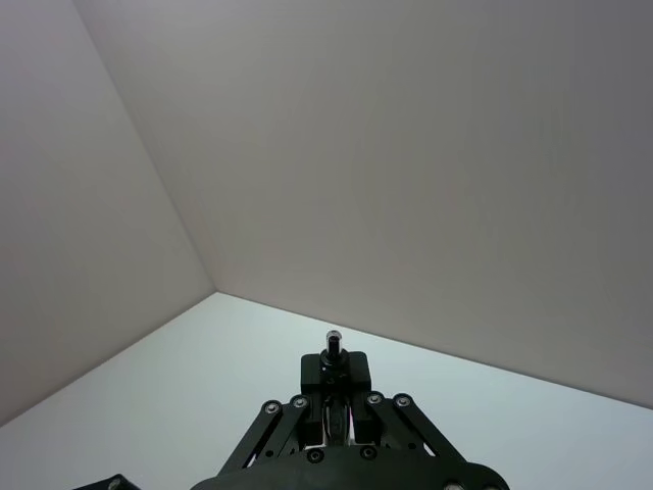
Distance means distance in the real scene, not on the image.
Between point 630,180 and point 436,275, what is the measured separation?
211 millimetres

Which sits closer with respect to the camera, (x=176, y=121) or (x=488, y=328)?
(x=488, y=328)

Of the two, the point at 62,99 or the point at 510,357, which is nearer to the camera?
the point at 510,357

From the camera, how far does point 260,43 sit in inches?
18.11

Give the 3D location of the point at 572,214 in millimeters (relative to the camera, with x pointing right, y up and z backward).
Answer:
(198, 24, -318)

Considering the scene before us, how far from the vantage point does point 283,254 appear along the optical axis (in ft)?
2.166

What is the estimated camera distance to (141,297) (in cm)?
81.6

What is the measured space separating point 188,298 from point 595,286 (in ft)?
2.530

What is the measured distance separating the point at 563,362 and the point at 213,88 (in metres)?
0.543

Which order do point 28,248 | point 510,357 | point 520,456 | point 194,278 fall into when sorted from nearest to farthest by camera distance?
point 520,456
point 510,357
point 28,248
point 194,278

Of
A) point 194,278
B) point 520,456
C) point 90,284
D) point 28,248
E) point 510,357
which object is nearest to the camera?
point 520,456

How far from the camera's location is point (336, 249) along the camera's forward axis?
55.8cm

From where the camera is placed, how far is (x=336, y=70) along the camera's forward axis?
0.409 metres

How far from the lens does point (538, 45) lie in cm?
27.9

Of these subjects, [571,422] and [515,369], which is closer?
[571,422]

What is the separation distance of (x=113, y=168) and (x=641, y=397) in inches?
33.13

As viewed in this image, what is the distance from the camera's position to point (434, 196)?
403 millimetres

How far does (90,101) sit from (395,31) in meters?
0.619

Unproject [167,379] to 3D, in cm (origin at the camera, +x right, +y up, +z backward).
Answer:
(-25.9, -22.2, -66.3)

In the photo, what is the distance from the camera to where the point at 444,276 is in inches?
17.53

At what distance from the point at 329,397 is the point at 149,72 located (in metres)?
0.690

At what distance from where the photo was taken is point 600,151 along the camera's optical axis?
0.931ft

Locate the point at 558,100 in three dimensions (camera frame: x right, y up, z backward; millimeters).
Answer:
(169, 104, -287)
